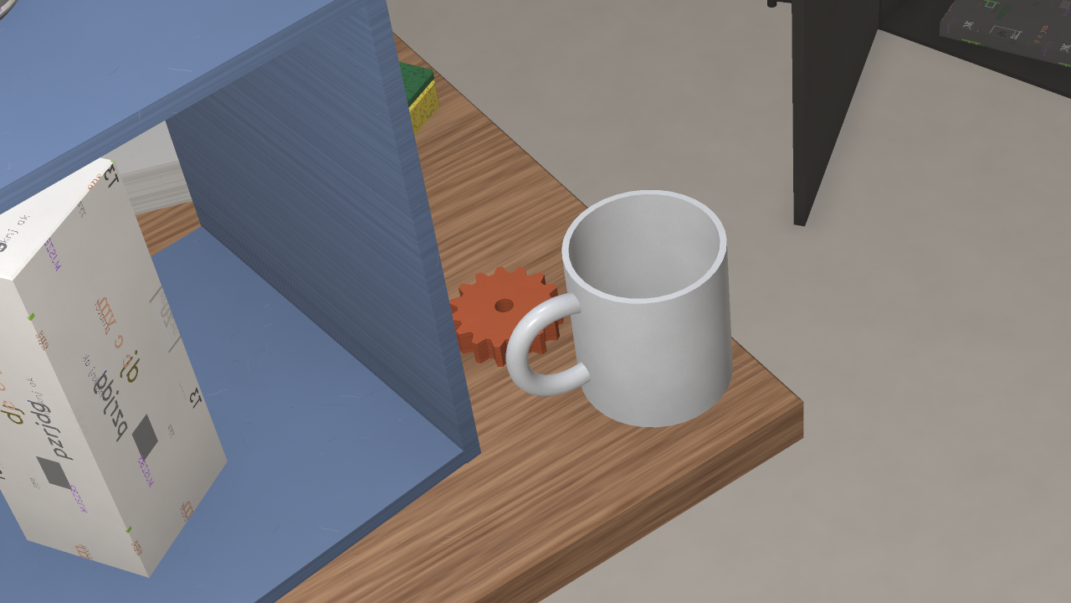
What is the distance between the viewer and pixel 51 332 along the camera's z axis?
0.649m

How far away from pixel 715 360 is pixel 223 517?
23.3cm

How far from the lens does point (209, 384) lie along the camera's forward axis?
83.0cm

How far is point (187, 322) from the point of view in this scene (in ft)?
2.828

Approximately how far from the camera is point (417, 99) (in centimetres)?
95.1

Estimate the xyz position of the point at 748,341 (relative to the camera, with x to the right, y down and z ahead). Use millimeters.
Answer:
(246, 46, 1979)

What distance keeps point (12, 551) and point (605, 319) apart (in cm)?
28.6

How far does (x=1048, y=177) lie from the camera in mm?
2115

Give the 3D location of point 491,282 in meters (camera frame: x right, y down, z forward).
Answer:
(-0.022, -0.009, 0.850)

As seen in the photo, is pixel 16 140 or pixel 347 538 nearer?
pixel 16 140

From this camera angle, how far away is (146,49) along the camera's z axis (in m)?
0.590

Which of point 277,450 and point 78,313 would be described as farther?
point 277,450

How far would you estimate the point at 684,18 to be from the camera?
2430mm

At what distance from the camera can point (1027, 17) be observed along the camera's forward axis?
2.296m

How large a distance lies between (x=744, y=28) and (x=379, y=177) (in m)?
1.783

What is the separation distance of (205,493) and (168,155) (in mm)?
226

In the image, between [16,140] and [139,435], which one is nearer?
[16,140]
